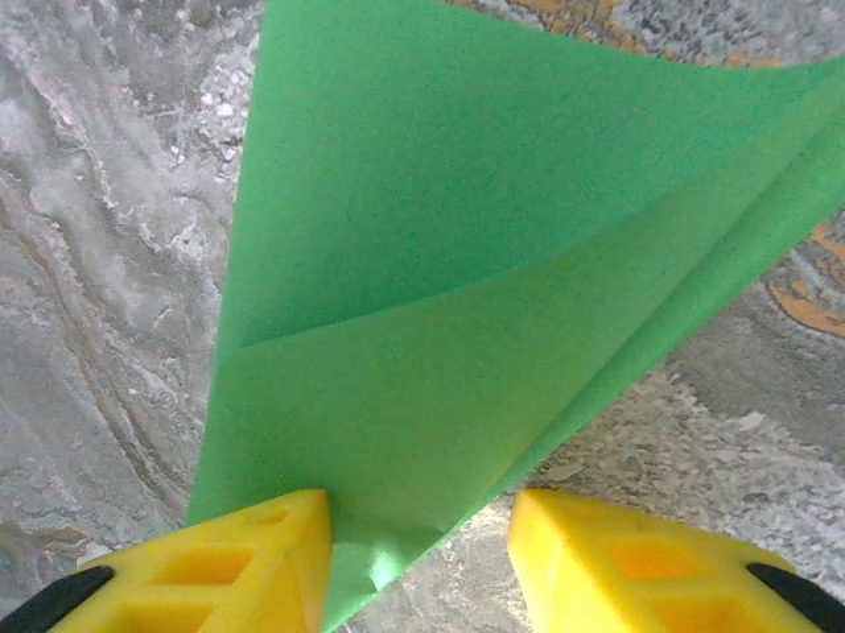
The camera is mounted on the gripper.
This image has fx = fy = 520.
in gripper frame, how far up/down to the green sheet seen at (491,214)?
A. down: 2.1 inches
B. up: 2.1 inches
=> B
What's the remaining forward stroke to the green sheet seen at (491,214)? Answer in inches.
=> 0.3 inches.
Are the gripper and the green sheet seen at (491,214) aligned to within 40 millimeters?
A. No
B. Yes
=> A
